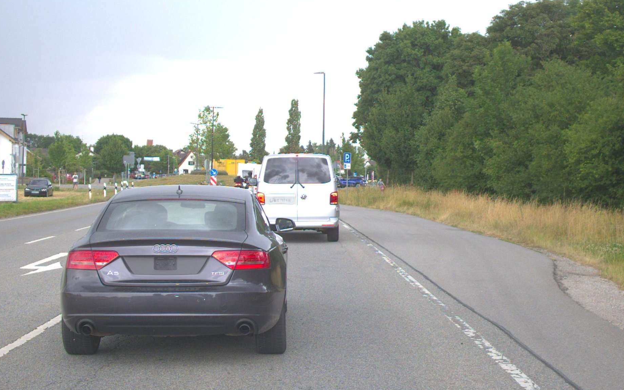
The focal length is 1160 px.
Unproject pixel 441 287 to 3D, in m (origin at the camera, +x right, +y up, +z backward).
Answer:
(1.75, -1.24, -15.67)

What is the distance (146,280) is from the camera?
8.67 m

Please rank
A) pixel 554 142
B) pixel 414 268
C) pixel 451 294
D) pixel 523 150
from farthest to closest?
pixel 523 150
pixel 554 142
pixel 414 268
pixel 451 294

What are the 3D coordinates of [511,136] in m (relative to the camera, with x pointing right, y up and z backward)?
(8.86, 2.59, -51.31)

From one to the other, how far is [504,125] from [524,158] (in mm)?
3742

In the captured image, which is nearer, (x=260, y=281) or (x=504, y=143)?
(x=260, y=281)

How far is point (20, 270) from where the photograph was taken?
1849 cm

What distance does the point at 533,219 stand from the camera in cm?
3160

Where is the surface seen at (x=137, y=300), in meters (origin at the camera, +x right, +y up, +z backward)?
(-1.28, -0.77, -8.51)

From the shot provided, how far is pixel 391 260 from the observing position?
20336mm

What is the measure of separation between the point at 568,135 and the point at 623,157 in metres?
4.21

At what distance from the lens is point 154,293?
8559 millimetres

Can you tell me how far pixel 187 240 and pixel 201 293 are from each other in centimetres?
41

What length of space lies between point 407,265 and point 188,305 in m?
11.2

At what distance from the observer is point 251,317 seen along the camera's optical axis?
28.1ft

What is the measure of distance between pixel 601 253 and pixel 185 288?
1616 centimetres

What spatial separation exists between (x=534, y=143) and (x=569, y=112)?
5953 mm

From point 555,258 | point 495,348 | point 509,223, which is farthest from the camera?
point 509,223

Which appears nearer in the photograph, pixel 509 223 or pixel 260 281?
pixel 260 281

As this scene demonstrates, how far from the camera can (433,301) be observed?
13.9m

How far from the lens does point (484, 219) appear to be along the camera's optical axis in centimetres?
3846

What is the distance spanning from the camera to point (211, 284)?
860cm
